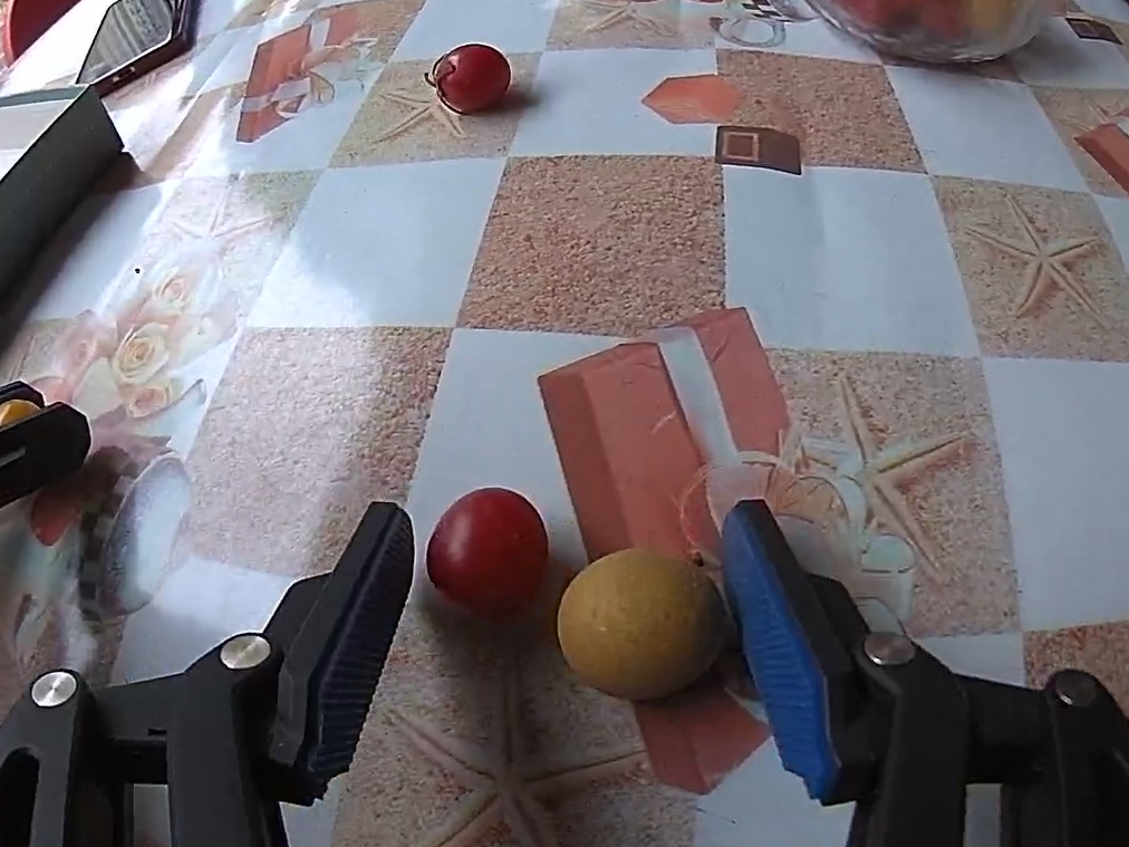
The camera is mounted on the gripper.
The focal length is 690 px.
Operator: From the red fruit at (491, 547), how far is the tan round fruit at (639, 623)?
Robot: roughly 0.028 m
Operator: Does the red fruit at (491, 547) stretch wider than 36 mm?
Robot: no
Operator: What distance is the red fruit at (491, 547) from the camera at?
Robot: roughly 0.110 m
